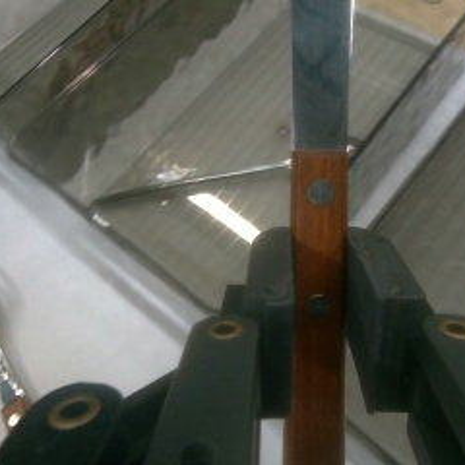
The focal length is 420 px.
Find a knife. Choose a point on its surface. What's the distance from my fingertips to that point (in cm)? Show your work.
Where the fingertips would meet: at (313, 257), depth ≈ 11.2 cm
Knife: at (320, 223), depth ≈ 8.5 cm
Ahead = object depth - fingertip depth = 8.5 - 11.2 = -2.7 cm
Right of the fingertips ≈ -0.1 cm
Down from the fingertips ≈ -0.8 cm
Total distance = sqrt(ahead^2 + right^2 + down^2) = sqrt((-2.7)^2 + (-0.1)^2 + (-0.8)^2) = 2.8 cm
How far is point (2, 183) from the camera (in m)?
0.30
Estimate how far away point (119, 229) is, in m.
0.27
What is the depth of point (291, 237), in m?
0.09
